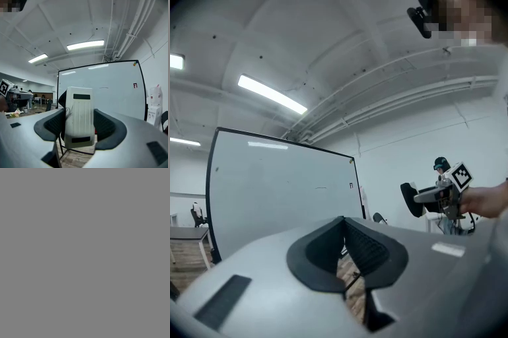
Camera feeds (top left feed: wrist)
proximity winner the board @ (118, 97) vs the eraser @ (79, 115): eraser
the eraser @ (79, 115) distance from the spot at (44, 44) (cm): 355.4
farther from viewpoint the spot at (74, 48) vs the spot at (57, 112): spot at (74, 48)
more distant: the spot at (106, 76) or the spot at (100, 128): spot at (106, 76)
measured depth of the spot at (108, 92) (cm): 63.2
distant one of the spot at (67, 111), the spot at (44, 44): spot at (44, 44)
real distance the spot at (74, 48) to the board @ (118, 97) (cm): 198.4
